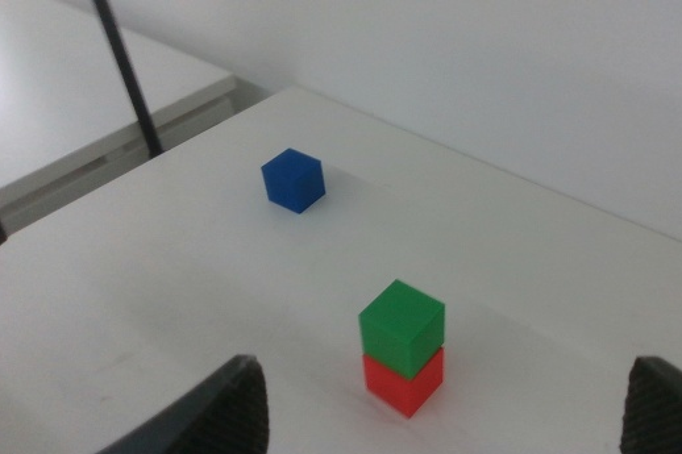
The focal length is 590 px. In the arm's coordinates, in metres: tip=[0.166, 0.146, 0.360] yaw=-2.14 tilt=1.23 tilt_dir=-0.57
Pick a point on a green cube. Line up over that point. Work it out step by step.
Green cube: at (403, 319)
Where the gripper would land: below the picture
Error right in the picture ≈ -0.017 m
Error up in the picture ≈ 0.247 m
Picture right, in the arm's axes = (cos(yaw), sin(yaw)) = (cos(-2.14), sin(-2.14)) = (-0.539, -0.842)
Picture up, in the arm's axes = (-sin(yaw), cos(yaw)) = (0.842, -0.539)
Move = error right × picture right + error up × picture up = -0.017 × (-0.539, -0.842) + 0.247 × (0.842, -0.539) = (0.217, -0.119) m
Target = tip + move = (0.166, 0.146) + (0.217, -0.119) = (0.383, 0.027) m
Distance to move = √(0.217² + (-0.119)²) = 0.247 m
Lined up to begin with (within 0.02 m)? 0.247 ≥ 0.02, so no
